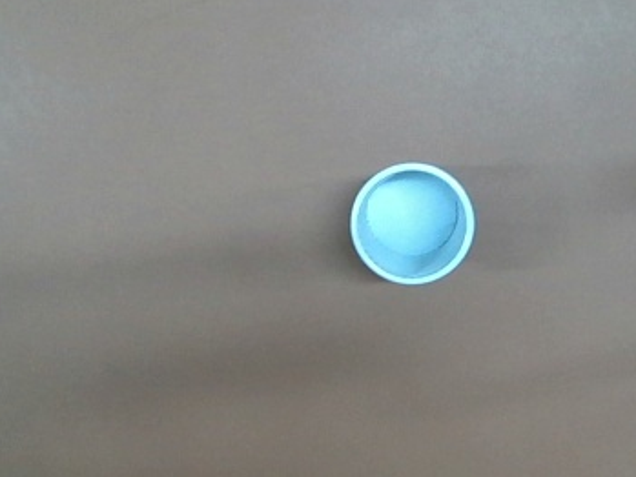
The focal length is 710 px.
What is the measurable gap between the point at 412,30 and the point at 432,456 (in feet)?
1.25

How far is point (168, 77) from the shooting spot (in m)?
0.62

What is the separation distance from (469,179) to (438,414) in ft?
0.71

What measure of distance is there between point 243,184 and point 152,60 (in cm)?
13.0

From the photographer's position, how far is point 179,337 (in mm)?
659

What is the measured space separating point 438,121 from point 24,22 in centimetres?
36.5

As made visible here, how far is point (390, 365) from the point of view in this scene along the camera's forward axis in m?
0.64

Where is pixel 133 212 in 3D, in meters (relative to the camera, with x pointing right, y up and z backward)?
(-0.165, 0.023, -0.644)

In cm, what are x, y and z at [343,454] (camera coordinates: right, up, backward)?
(2.4, -20.5, -65.9)

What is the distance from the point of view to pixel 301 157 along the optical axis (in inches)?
24.30

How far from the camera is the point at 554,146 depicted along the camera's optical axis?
588 mm

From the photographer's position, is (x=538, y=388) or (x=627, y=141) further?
(x=538, y=388)

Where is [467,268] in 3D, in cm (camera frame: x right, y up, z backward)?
(13.1, -2.7, -61.4)

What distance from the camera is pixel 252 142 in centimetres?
62.1

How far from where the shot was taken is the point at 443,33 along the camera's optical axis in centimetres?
58.5

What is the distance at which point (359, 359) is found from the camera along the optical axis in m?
0.64

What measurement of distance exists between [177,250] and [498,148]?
29.6cm

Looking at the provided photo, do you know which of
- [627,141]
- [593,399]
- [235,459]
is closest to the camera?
[627,141]

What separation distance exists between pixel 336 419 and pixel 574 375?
22.2 centimetres

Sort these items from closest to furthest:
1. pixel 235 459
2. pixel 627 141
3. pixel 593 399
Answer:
pixel 627 141, pixel 593 399, pixel 235 459

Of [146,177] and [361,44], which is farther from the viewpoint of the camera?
[146,177]

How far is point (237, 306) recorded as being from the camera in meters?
0.65

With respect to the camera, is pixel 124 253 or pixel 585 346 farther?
pixel 124 253
